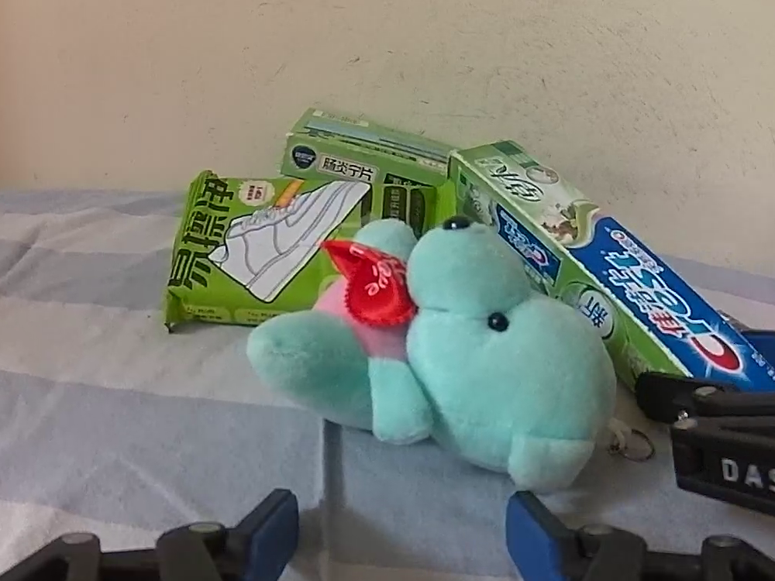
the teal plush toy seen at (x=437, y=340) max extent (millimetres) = 93
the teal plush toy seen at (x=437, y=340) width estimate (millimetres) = 64
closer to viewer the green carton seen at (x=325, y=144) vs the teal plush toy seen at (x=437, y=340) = teal plush toy
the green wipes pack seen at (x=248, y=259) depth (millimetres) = 229
